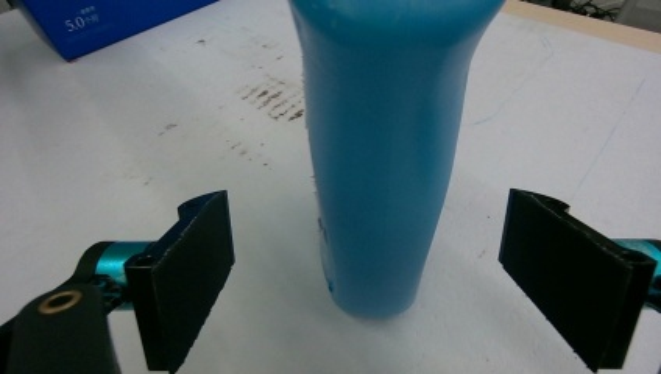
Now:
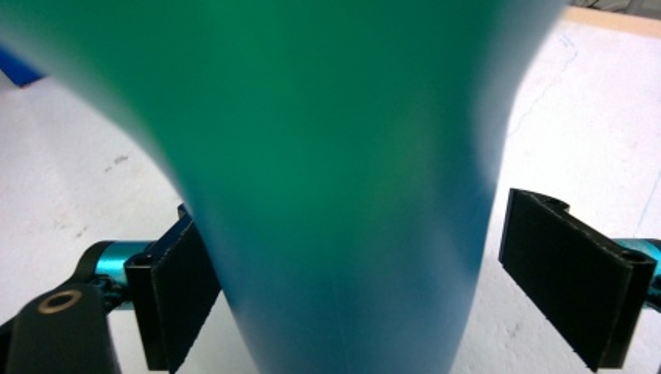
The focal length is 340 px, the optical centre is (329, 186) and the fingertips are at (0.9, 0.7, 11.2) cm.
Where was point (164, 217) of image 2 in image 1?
[214, 172]
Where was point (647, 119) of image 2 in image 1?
[597, 111]
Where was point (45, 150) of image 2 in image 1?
[103, 117]
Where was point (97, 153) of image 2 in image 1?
[149, 121]
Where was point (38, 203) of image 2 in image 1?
[106, 159]
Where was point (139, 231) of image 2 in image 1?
[196, 182]
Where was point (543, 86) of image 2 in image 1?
[522, 79]
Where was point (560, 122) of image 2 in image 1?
[531, 109]
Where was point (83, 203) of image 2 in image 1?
[144, 159]
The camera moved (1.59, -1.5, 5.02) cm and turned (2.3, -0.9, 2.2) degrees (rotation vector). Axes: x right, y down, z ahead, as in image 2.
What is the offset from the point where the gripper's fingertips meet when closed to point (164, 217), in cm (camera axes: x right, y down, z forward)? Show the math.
Match in image 1: (214, 172)
Lens distortion: small
With the camera's turn undone = (214, 172) rotated by (-2.3, 0.9, -2.2) degrees = (220, 190)
Shift in x = 220 − 164 = 56 px
Pixels from centre = 220 − 329 = -109 px
Depth = (focal length × move right − pixels from centre × move ahead) / shift = (340 × 1.59 − (-109) × 5.02) / 56 = (540.6 − (-547.18)) / 56 = 1087.78 / 56 = 19.4 cm
Right of the camera = (x − centre x) × depth / focal length = (164 − 329) × 19.4 / 340 = -9.4 cm
Down from the camera = (y − centre y) × depth / focal length = (217 − 186) × 19.4 / 340 = 1.8 cm
From the fingertips = (right, down, depth) − fingertips = (-9.4, 1.8, 19.4) − (0.9, 0.7, 11.2) = (-10.3, 1.1, 8.2) cm
Between the fingers? no
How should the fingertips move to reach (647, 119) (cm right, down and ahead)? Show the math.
Match in image 1: (597, 111)
Lens distortion: small
With the camera's turn undone = (597, 111) rotated by (-2.3, 0.9, -2.2) degrees = (601, 114)
Shift in x = 601 − 647 = -46 px
Pixels from centre = 601 − 329 = 272 px
Depth = (focal length × move right − pixels from centre × move ahead) / shift = (340 × 1.59 − 272 × 5.02) / (-46) = (540.6 − 1365.44) / (-46) = -824.84 / (-46) = 17.9 cm
Right of the camera ≈ 16.9 cm
Down from the camera ≈ -3.6 cm
From the fingertips = (right, down, depth) − fingertips = (16.9, -3.6, 17.9) − (0.9, 0.7, 11.2) = (16.0, -4.3, 6.7) cm
Between the fingers? no
